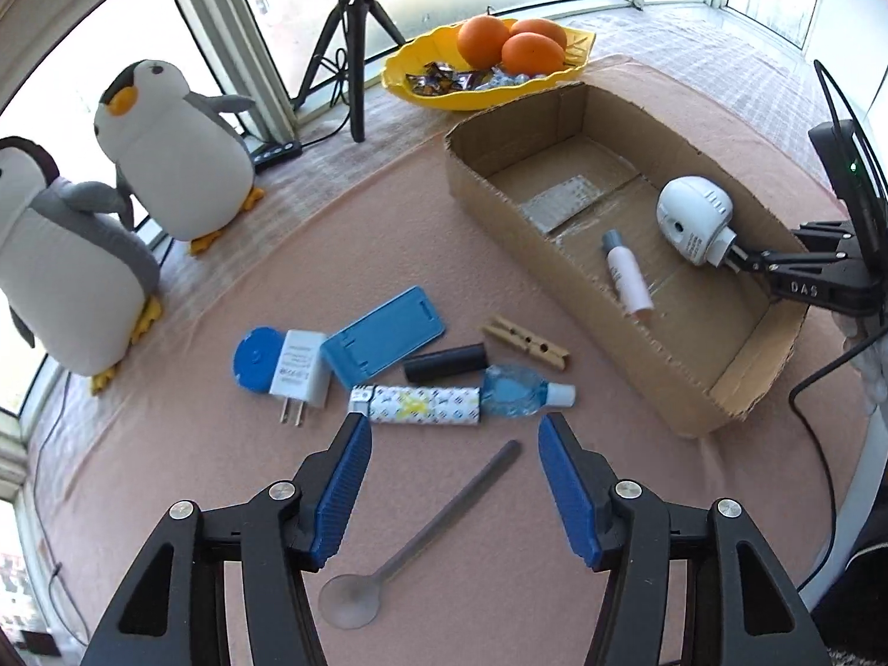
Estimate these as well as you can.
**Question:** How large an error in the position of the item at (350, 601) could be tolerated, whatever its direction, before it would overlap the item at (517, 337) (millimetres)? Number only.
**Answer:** 50

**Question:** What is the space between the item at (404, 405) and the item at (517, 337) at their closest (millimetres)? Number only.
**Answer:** 34

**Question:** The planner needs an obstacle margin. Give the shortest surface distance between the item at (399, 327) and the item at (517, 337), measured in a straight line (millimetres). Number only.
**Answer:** 26

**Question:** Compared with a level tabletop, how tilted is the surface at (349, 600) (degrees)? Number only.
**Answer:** 1

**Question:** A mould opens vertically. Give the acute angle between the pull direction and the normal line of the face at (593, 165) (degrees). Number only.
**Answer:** 2

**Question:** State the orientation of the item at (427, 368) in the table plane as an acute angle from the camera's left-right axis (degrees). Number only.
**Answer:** 10

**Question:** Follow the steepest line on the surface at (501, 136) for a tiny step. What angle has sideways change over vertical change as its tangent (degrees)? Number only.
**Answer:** 4

